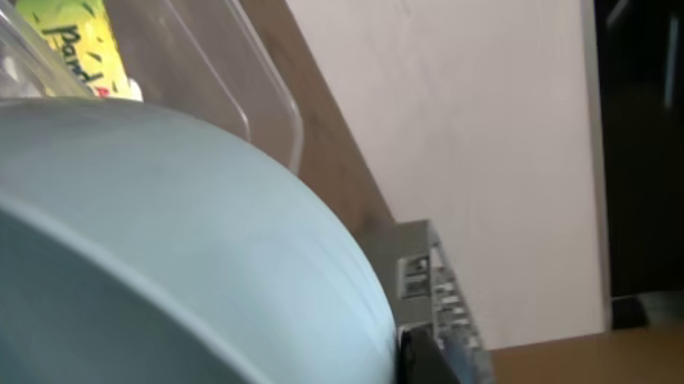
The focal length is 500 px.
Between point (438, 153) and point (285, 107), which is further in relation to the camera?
point (438, 153)

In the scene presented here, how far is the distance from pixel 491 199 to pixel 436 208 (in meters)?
0.10

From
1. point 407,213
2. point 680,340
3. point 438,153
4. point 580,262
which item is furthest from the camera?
point 680,340

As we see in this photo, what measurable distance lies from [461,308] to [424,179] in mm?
224

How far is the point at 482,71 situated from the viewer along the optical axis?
67.2 centimetres

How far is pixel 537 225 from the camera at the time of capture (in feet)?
2.92

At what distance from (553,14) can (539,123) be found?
6.89 inches

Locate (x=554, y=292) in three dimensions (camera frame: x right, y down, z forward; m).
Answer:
(0.460, 0.219, 1.038)

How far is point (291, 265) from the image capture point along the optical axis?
63 mm

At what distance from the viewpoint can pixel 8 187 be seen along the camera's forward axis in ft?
0.17

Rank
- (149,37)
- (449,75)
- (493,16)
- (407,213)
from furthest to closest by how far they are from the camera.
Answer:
(407,213) > (449,75) > (493,16) > (149,37)

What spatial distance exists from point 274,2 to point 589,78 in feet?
1.45

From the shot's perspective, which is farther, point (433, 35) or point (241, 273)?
point (433, 35)

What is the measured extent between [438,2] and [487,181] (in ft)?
1.08

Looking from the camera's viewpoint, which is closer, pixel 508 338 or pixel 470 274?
pixel 470 274

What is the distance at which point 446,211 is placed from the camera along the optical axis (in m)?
0.88

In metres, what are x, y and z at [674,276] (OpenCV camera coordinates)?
(0.792, 0.203, 1.112)

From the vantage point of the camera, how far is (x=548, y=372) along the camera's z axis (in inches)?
43.97

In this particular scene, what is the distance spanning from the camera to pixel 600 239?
2.982ft

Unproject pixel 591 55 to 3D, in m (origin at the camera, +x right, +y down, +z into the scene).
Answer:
(0.342, -0.187, 0.643)

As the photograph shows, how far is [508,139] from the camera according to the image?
2.478ft

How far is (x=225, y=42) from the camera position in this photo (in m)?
0.29

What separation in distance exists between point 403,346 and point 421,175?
0.75 m
